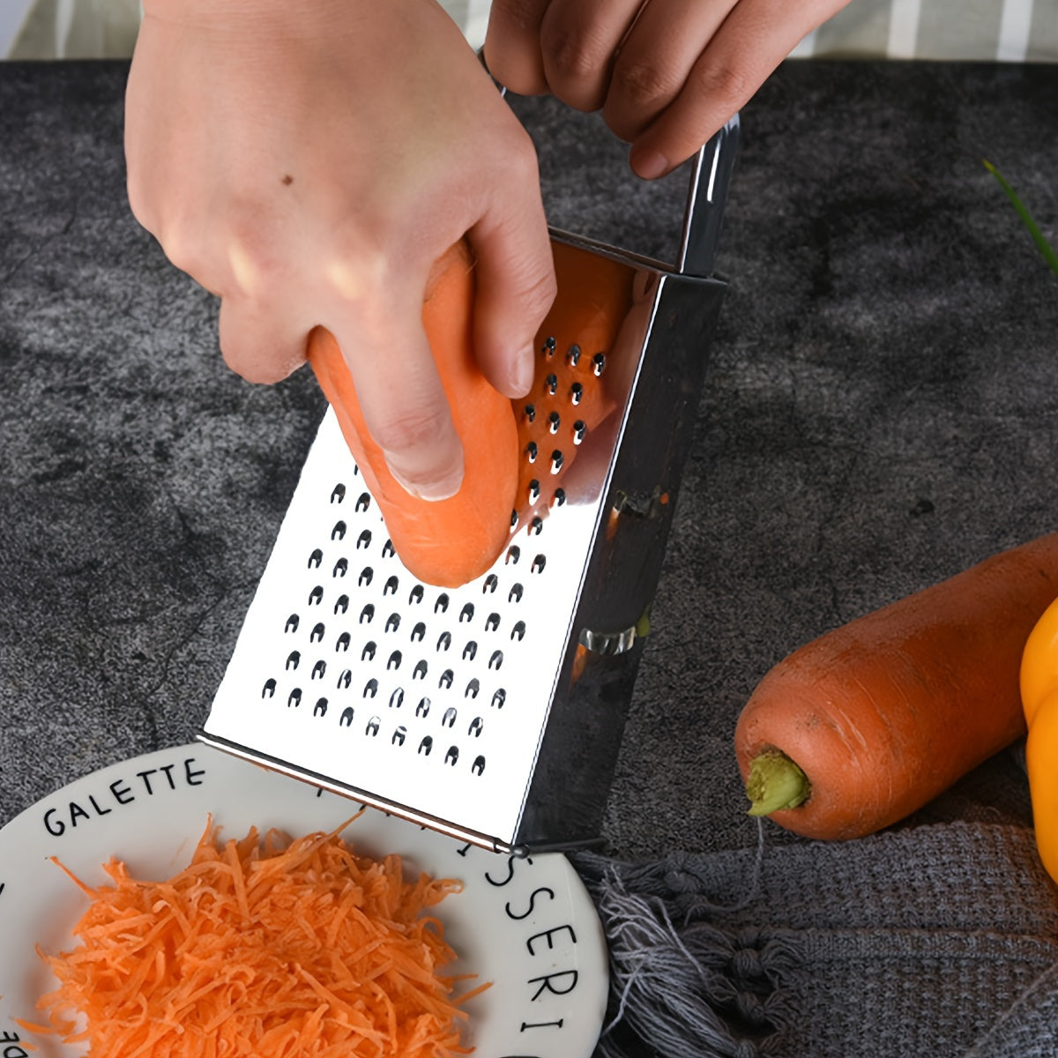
**Question:** If I'm looking through this camera, how far away is the box grater handle, in centimeters?
**Answer:** About 48.7 cm from the camera.

